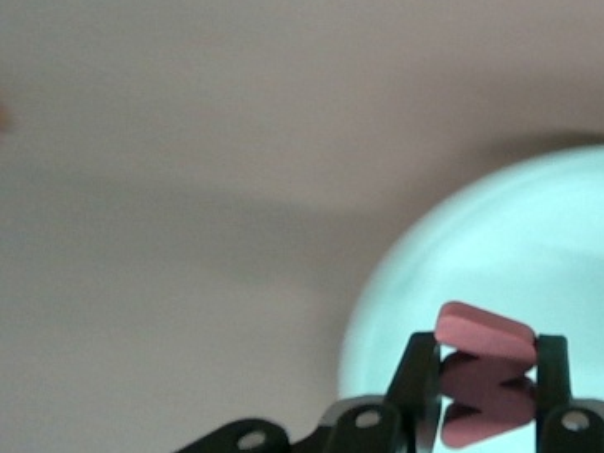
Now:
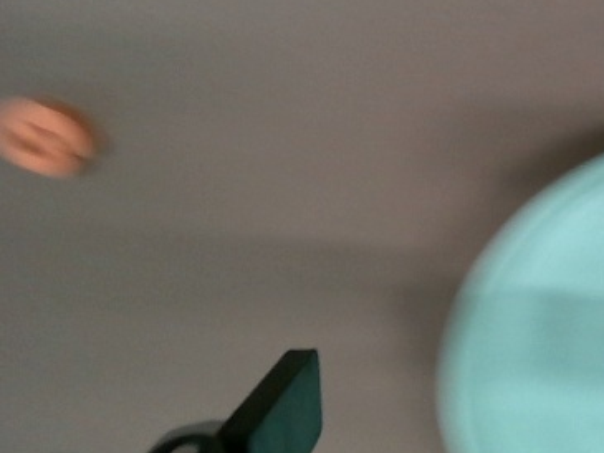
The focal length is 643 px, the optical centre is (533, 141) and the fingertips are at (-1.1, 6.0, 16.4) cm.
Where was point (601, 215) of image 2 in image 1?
[527, 215]
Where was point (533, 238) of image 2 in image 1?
[459, 227]
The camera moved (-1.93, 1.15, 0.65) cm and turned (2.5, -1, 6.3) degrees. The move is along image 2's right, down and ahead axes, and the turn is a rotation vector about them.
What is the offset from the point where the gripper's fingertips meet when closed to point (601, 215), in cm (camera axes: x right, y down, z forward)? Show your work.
Same point in image 1: (527, 215)
Lens distortion: small
With the camera's turn undone = (527, 215) rotated by (-2.5, 1, -6.3) degrees = (548, 243)
Shift in x = 548 − 601 = -53 px
Pixels from centre = 548 − 533 = 15 px
Depth = (focal length × move right − pixels from centre × move ahead) / shift = (643 × (-1.93) − 15 × 0.65) / (-53) = (-1240.99 − 9.75) / (-53) = -1250.74 / (-53) = 23.6 cm
Right of the camera = (x − centre x) × depth / focal length = (601 − 533) × 23.6 / 643 = 2.5 cm
Down from the camera = (y − centre y) × depth / focal length = (215 − 141) × 23.6 / 643 = 2.7 cm
Offset = (right, down, depth) − fingertips = (2.5, 2.7, 23.6) − (-1.1, 6.0, 16.4) = (3.6, -3.3, 7.2) cm
Between the fingers? no
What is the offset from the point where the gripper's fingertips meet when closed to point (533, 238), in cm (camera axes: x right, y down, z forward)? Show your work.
Same point in image 1: (459, 227)
Lens distortion: small
With the camera's turn undone = (459, 227) rotated by (-2.5, 1, -6.3) degrees = (481, 263)
Shift in x = 481 − 533 = -52 px
Pixels from centre = 481 − 533 = -52 px
Depth = (focal length × move right − pixels from centre × move ahead) / shift = (643 × (-1.93) − (-52) × 0.65) / (-52) = (-1240.99 − (-33.8)) / (-52) = -1207.19 / (-52) = 23.2 cm
Right of the camera = (x − centre x) × depth / focal length = (533 − 533) × 23.2 / 643 = 0.0 cm
Down from the camera = (y − centre y) × depth / focal length = (238 − 141) × 23.2 / 643 = 3.5 cm
Offset = (right, down, depth) − fingertips = (0.0, 3.5, 23.2) − (-1.1, 6.0, 16.4) = (1.1, -2.5, 6.8) cm
Between the fingers? no
